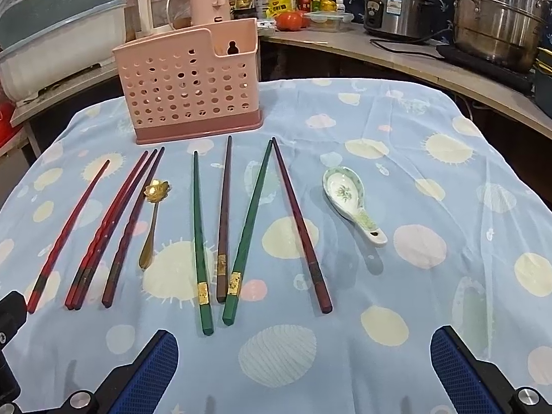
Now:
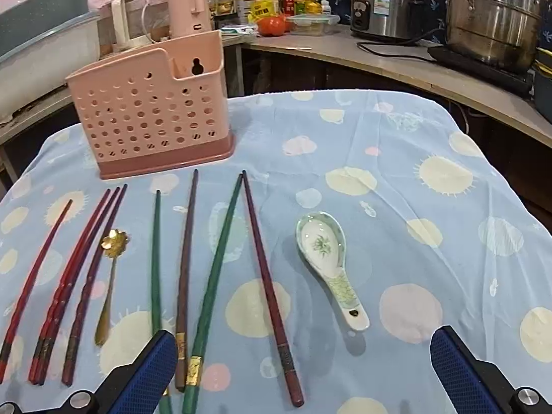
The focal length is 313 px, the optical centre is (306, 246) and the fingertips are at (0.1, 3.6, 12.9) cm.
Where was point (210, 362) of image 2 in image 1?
[248, 279]
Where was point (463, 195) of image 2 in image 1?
[463, 164]
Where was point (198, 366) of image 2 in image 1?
[238, 280]
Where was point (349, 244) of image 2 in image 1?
[367, 193]
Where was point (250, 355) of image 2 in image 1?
[284, 272]
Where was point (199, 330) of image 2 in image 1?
[239, 253]
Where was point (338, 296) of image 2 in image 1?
[361, 224]
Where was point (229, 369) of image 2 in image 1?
[265, 283]
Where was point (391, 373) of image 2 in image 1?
[405, 289]
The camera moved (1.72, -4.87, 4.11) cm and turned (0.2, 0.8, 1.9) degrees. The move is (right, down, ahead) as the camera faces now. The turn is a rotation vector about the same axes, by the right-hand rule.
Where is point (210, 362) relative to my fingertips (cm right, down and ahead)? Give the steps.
Same point in image 1: (248, 279)
Lens distortion: too large to triangulate
Estimated depth ≈ 18.5 cm
Right of the camera ≈ -6.2 cm
Down from the camera ≈ 7.5 cm
From the fingertips = (right, down, depth) − fingertips = (-6.2, 7.5, 18.5) − (0.1, 3.6, 12.9) = (-6.3, 3.9, 5.6) cm
Between the fingers? no
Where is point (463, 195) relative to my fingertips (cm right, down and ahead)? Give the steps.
Same point in image 1: (463, 164)
Lens distortion: too large to triangulate
Estimated depth ≈ 28.9 cm
Right of the camera ≈ 16.1 cm
Down from the camera ≈ -5.2 cm
From the fingertips = (right, down, depth) − fingertips = (16.1, -5.2, 28.9) − (0.1, 3.6, 12.9) = (16.0, -8.8, 16.0) cm
Between the fingers? no
